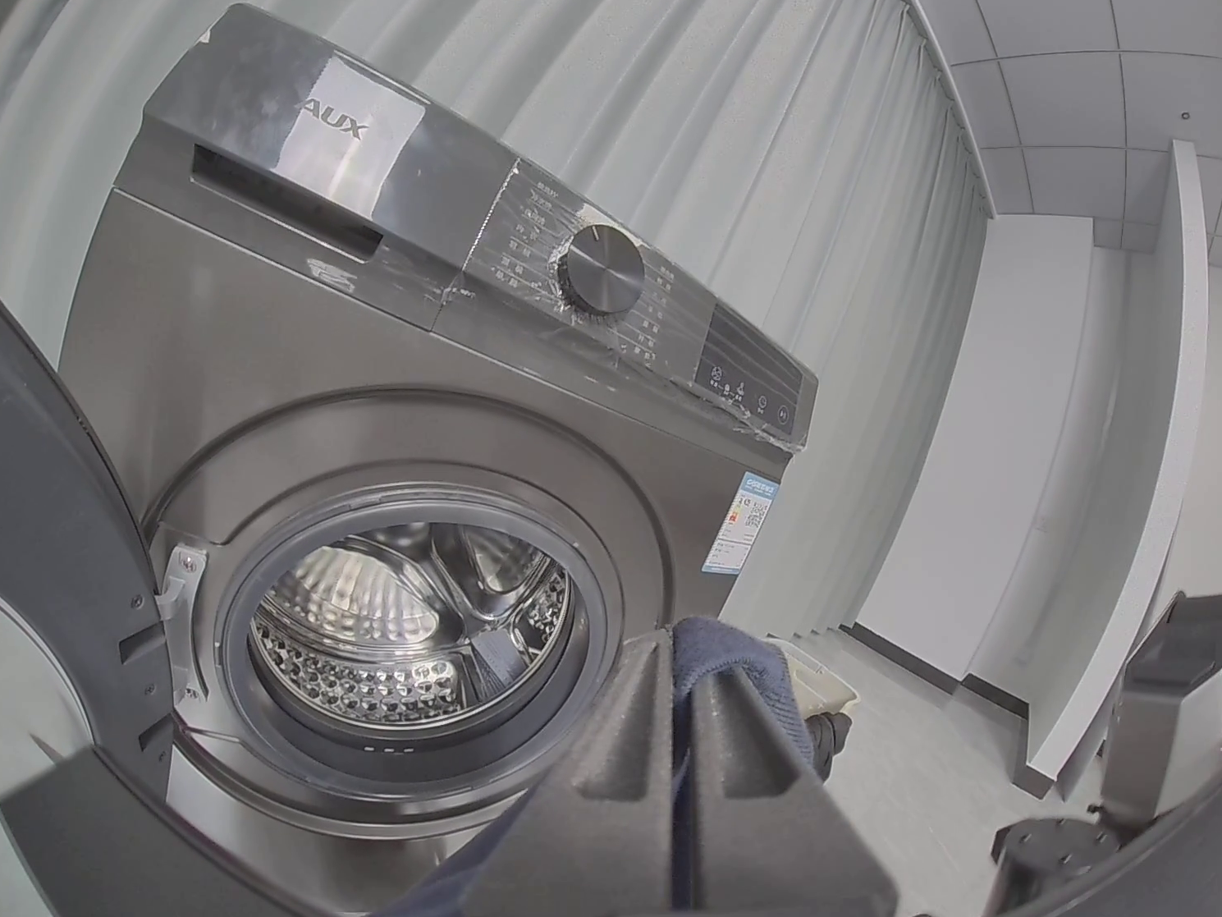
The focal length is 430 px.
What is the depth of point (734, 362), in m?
0.37
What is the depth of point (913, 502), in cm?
221.7
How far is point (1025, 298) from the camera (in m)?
2.12
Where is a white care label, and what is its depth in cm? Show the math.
Pixel: (751, 502)
Edge pixels: (719, 573), (763, 478)
Span in pixels = √((763 - 719)² + (573 - 478)²) = 105 px
Physical span ≈ 11.2 cm
Depth = focal length · physical span / span in pixels = 430 · 11.2 / 105 = 45.9 cm
